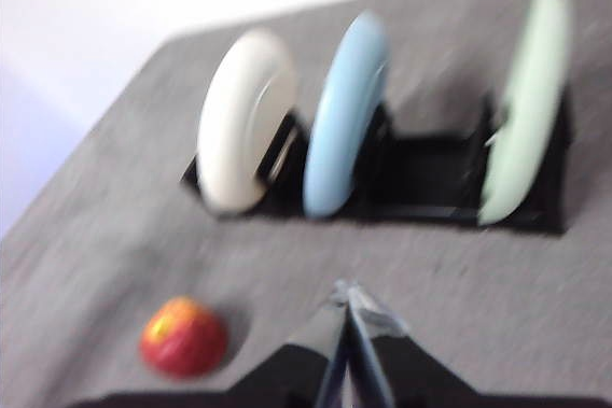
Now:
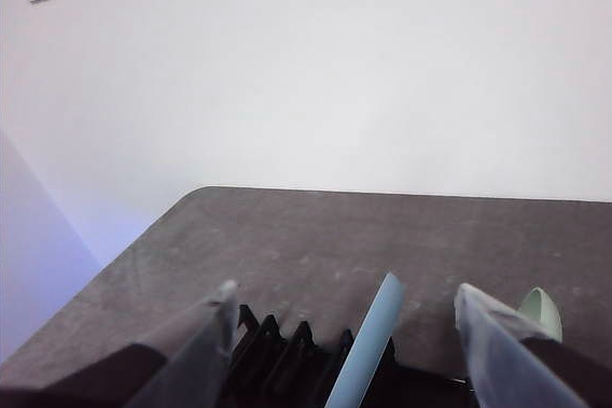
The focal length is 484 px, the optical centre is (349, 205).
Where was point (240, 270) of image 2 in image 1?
hidden
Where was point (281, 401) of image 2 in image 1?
[284, 193]
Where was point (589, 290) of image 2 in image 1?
[606, 21]
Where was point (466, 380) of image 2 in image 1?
[473, 134]
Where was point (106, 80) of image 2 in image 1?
out of view
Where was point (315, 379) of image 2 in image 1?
hidden
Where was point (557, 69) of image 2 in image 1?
out of view
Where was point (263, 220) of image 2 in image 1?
hidden
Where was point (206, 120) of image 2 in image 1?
out of view
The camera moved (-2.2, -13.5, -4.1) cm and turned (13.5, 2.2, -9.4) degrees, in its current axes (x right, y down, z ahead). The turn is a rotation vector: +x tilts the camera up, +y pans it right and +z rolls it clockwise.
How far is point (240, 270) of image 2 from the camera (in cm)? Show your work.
Same point in image 1: hidden, so can't triangulate
Estimated depth ≈ 85.2 cm
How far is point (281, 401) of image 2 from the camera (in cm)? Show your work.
Same point in image 1: (284, 193)
Lens distortion: small
With the camera's turn undone = (284, 193) rotated by (-13.5, -2.2, 9.4) degrees = (257, 296)
Disparity in y = 296 - 401 = -105 px
Pixels from centre = 296 - 205 = 91 px
Depth = (focal length * move down - pixels from centre * move ahead) / disparity = (484 * (-13.5) - 91 * (-4.1)) / (-105) = (-6534 - (-373.1)) / (-105) = -6160.9 / (-105) = 58.7 cm
